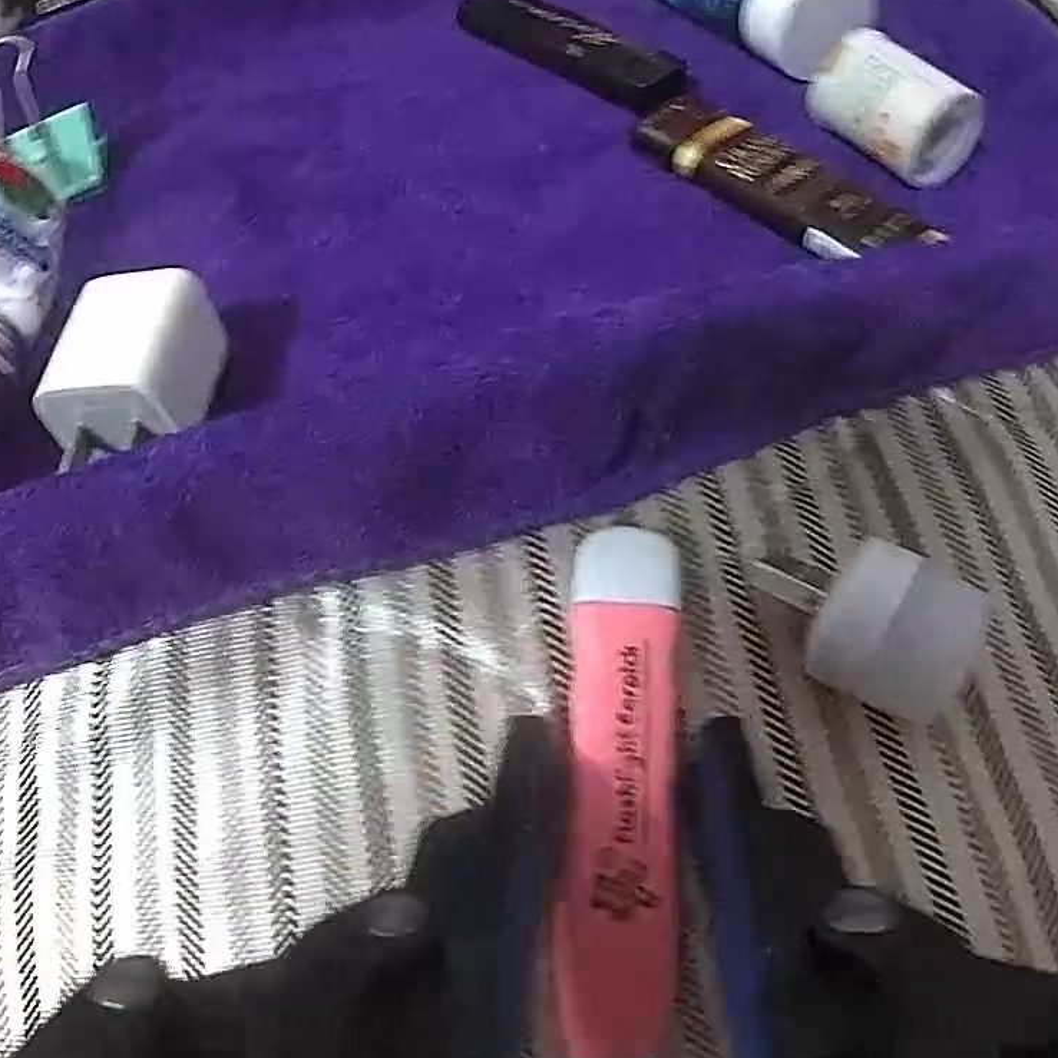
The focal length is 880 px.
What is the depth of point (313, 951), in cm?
7.3
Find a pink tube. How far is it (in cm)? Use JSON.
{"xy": [615, 901], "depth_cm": 10.8}
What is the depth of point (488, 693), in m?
0.134
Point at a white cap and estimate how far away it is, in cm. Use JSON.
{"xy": [622, 564], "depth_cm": 13.2}
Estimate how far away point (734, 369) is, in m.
0.134
